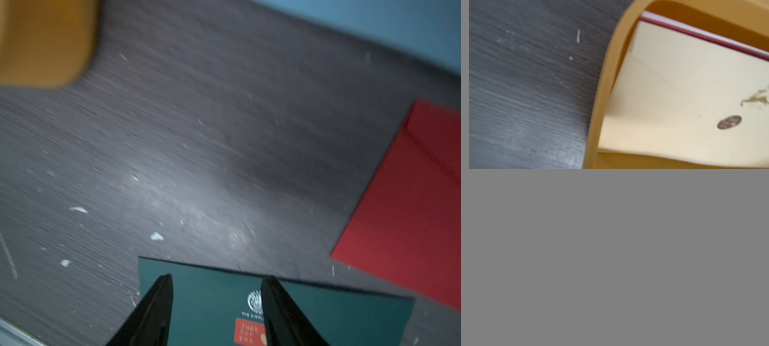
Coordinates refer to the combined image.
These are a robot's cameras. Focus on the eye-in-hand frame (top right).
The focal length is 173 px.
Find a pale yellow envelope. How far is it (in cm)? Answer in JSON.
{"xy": [687, 103], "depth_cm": 13.1}
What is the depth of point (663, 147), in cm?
14.9
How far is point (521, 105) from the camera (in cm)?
13.9
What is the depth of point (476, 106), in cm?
13.2
